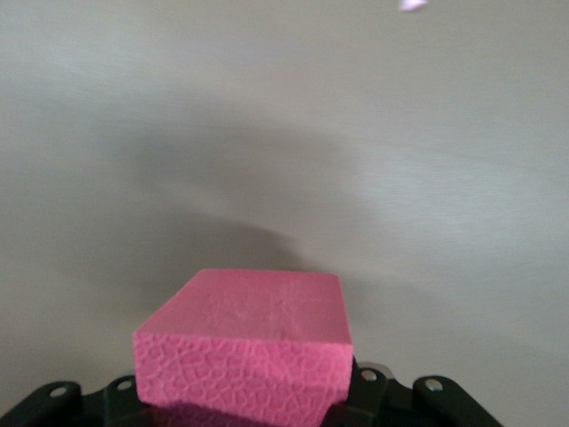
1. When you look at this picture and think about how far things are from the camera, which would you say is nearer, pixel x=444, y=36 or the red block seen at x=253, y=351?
The red block seen at x=253, y=351.
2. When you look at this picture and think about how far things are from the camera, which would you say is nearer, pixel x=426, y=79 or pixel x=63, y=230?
Pixel x=426, y=79.
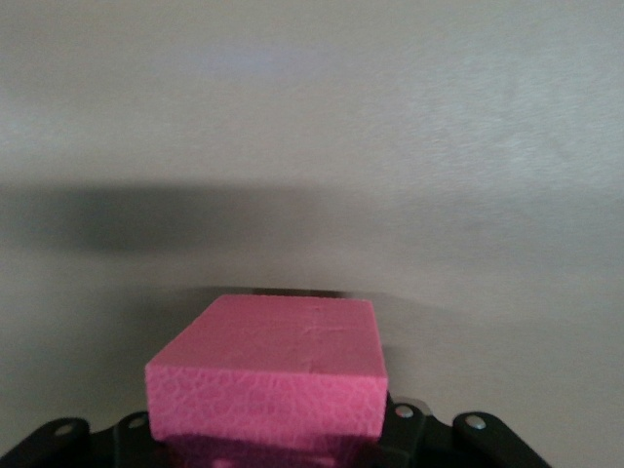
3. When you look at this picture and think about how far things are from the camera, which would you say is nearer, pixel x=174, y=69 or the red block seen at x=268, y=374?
The red block seen at x=268, y=374.
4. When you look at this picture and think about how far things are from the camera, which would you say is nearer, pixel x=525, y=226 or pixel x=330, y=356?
Pixel x=330, y=356.
